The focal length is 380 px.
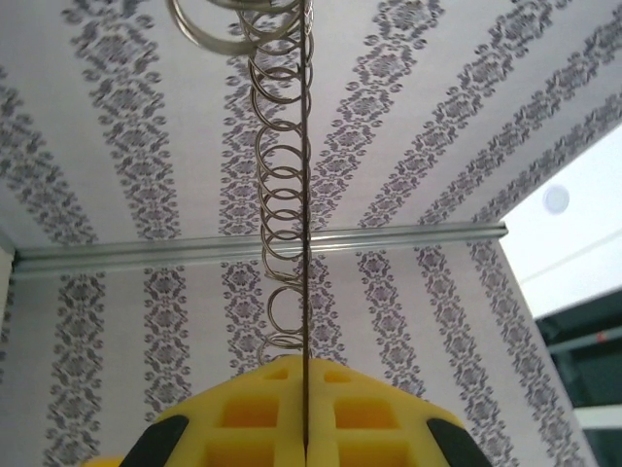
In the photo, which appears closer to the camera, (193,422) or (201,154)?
(193,422)

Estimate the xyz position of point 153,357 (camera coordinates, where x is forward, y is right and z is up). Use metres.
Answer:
(0.621, -0.247, -0.197)

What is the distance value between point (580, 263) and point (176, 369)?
1.950m

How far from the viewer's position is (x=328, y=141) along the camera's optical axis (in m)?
0.521

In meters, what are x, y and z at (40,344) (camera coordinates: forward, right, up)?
(0.591, -0.413, -0.169)

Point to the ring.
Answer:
[216,44]

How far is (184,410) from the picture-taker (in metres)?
0.066

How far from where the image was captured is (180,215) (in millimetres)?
619

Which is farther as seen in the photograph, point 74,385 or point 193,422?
point 74,385

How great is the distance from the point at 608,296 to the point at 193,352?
221.4 cm

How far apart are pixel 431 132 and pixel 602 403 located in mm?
2435

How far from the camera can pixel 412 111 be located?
1.625ft

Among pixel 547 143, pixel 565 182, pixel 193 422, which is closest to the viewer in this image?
pixel 193 422

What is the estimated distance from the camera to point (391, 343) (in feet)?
2.354

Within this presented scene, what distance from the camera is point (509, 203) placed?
81.7 centimetres

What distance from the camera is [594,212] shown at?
68.70 inches

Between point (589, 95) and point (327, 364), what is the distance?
0.636 metres

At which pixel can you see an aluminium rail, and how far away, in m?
(194, 255), 0.700 m

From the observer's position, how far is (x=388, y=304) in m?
0.753
